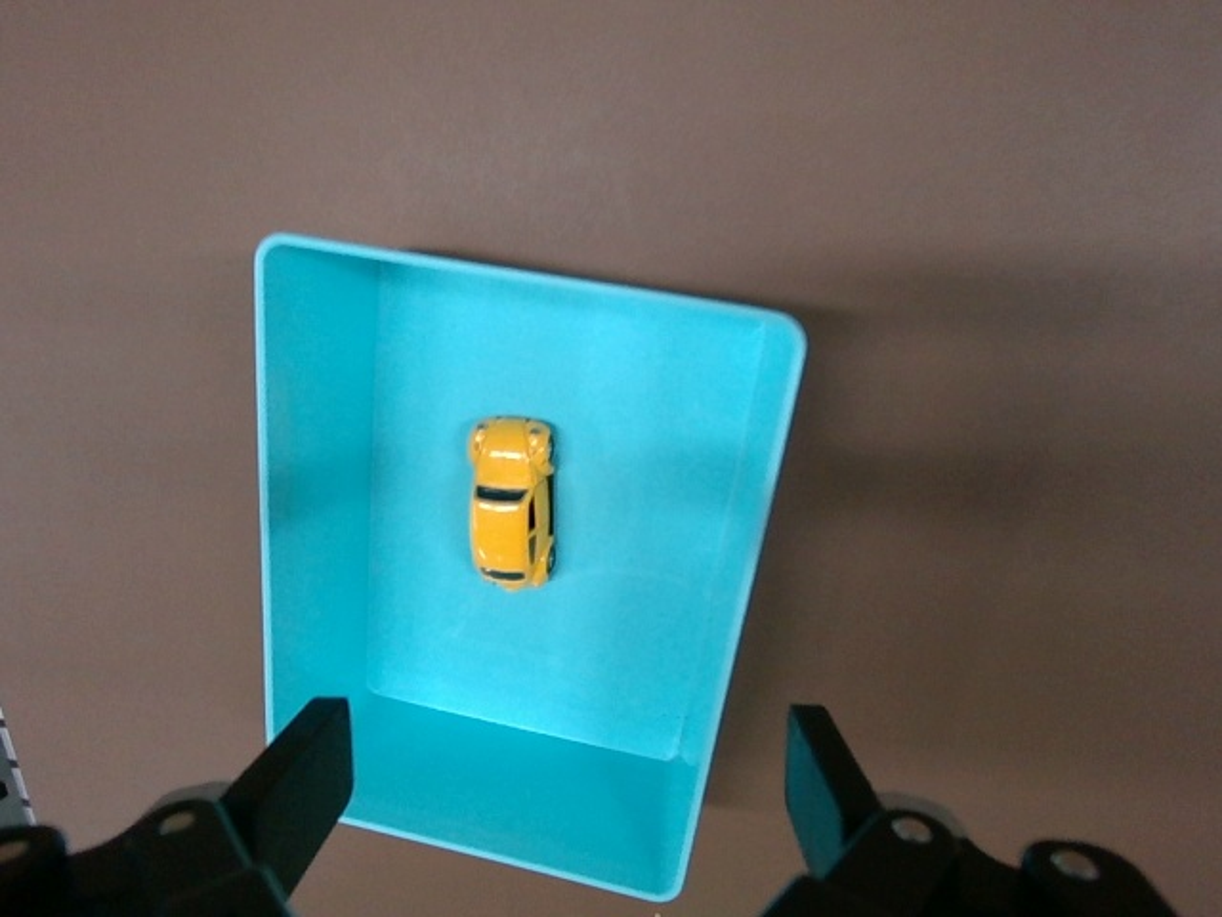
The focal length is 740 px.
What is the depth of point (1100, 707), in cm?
43.4
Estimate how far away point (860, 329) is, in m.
0.391
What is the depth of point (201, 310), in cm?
44.6
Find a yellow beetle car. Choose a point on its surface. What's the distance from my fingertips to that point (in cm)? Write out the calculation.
Where the fingertips would meet: at (570, 746), depth ≈ 16.4 cm
Yellow beetle car: at (506, 447), depth ≈ 41.5 cm
Ahead = object depth − fingertip depth = 41.5 − 16.4 = 25.1 cm
Right of the fingertips ≈ -5.1 cm
Down from the fingertips ≈ -7.3 cm
Straight-line distance = √(ahead² + right² + down²) = √(25.1² + (-5.1)² + (-7.3)²) = 26.6 cm
